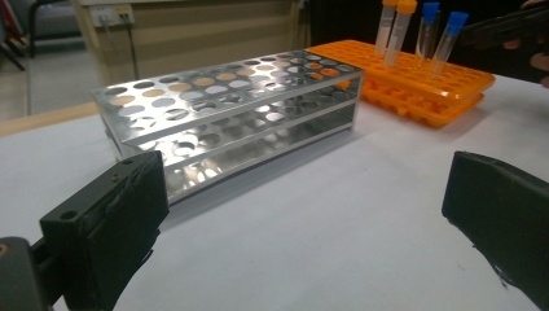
i need the depth for the metal rack at (227, 110)
Give it in cm. Just the number. -> 21.4
How distant is point (60, 196) from the metal rack at (227, 110)? Give it in cm. Just the number. -> 16.3
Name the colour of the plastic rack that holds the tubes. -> Orange
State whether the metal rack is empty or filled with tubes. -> Empty
whats closer to the camera point (102, 250) or point (453, 236) -> point (102, 250)
Compute the depth difference, point (532, 88) minus point (236, 215). Give it in cm. Just the number. -> 23.5
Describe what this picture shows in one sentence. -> A shiny metal rack with round holes sits on a white table between two black gripper fingers, with an orange rack holding capped tubes behind it.
